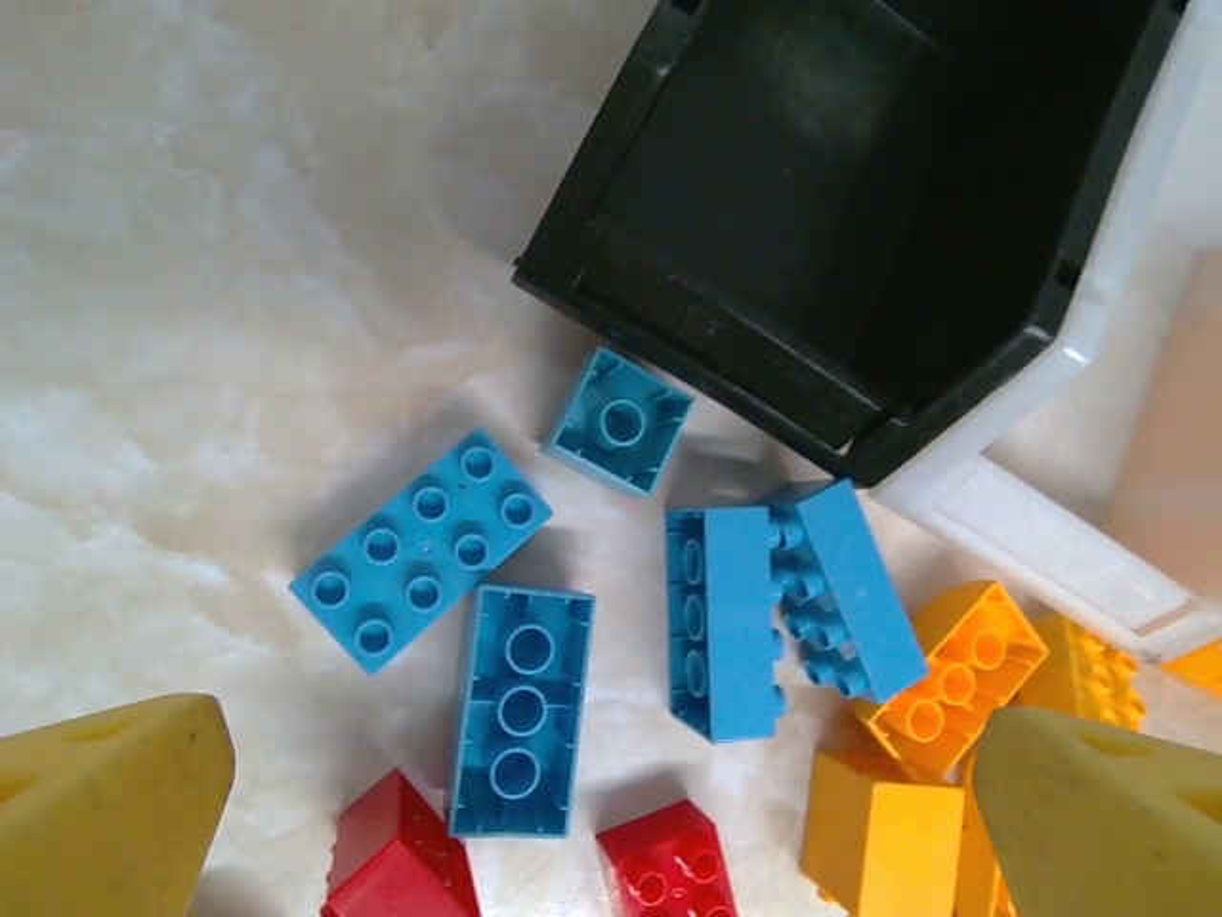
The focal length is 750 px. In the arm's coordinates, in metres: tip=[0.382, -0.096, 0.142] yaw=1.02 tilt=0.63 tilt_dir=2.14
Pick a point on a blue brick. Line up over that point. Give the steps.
Blue brick: at (426, 549)
Where the gripper would land: (474, 633)
Gap right in the picture ≈ -0.013 m
Gap up in the picture ≈ 0.023 m
Picture right, in the arm's axes = (cos(yaw), sin(yaw)) = (cos(1.02), sin(1.02)) = (0.523, 0.852)
Picture up, in the arm's axes = (-sin(yaw), cos(yaw)) = (-0.852, 0.523)
Move = gap right × picture right + gap up × picture up = -0.013 × (0.523, 0.852) + 0.023 × (-0.852, 0.523) = (-0.026, 0.001) m
New position = tip + move = (0.382, -0.096) + (-0.026, 0.001) = (0.356, -0.095) m
Length of the move = √((-0.026)² + 0.001²) = 0.026 m
Lined up already (within 0.02 m)? 0.026 ≥ 0.02, so no
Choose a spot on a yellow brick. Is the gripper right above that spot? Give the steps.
Yellow brick: at (881, 851)
Where the gripper would land: (474, 633)
Gap right in the picture ≈ 0.115 m
Gap up in the picture ≈ -0.062 m
Picture right, in the arm's axes = (cos(yaw), sin(yaw)) = (cos(1.02), sin(1.02)) = (0.523, 0.852)
Picture up, in the arm's axes = (-sin(yaw), cos(yaw)) = (-0.852, 0.523)
Move = gap right × picture right + gap up × picture up = 0.115 × (0.523, 0.852) + (-0.062) × (-0.852, 0.523) = (0.113, 0.066) m
New position = tip + move = (0.382, -0.096) + (0.113, 0.066) = (0.495, -0.030) m
Length of the move = √(0.113² + 0.066²) = 0.131 m
Lined up (within 0.02 m)? 0.131 ≥ 0.02, so no
